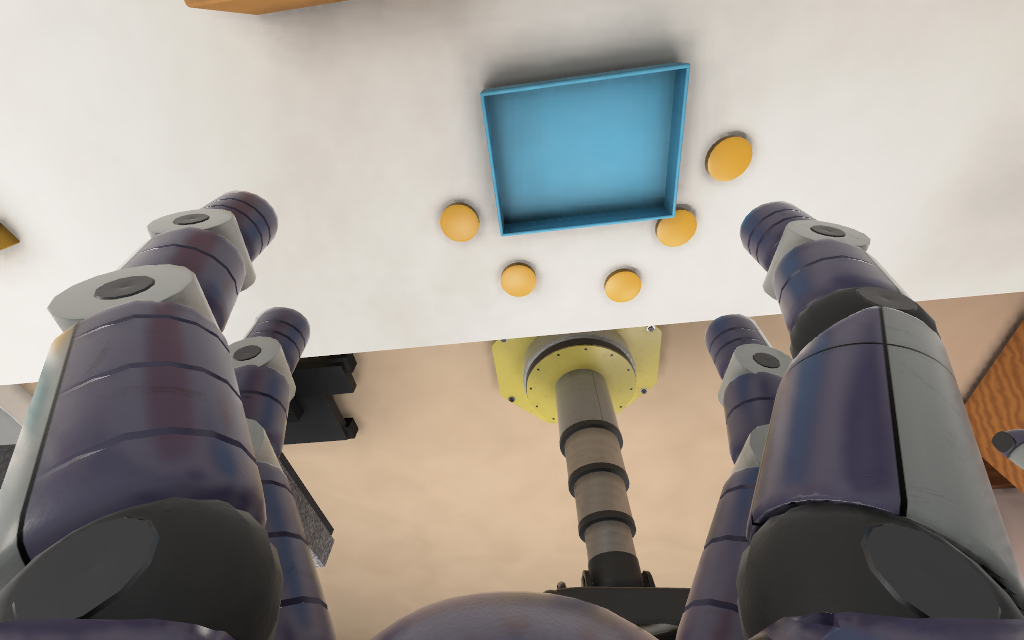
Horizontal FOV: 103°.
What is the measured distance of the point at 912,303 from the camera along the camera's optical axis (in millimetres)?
101

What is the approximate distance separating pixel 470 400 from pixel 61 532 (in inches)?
61.09

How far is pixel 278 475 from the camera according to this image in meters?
0.13

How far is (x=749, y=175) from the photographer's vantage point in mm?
377

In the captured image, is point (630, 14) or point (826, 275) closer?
point (826, 275)

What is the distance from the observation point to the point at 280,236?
0.42 metres

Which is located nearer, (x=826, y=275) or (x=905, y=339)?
(x=905, y=339)

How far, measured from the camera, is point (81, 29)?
1.054 feet

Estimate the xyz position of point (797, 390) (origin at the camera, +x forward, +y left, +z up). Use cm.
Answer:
(8.4, -5.8, -1.4)

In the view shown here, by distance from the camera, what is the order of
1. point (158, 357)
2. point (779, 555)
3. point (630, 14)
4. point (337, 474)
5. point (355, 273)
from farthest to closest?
point (337, 474) → point (355, 273) → point (630, 14) → point (158, 357) → point (779, 555)

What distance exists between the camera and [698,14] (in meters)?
0.31

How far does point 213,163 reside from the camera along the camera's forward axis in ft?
1.24

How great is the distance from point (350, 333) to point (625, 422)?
4.505 feet

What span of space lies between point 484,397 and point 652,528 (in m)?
1.21

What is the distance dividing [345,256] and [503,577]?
8.162 ft

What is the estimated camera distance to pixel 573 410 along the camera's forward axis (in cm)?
114.3

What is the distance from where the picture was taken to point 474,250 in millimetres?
422

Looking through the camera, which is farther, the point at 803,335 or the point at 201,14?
the point at 201,14

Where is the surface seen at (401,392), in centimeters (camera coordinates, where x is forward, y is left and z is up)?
(155.4, 41.9, -27.5)

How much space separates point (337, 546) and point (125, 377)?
258.9 cm

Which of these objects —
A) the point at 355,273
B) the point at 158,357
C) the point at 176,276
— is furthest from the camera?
the point at 355,273

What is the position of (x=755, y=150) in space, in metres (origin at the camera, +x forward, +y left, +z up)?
(0.365, -0.217, 0.151)

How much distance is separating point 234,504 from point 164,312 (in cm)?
5.5
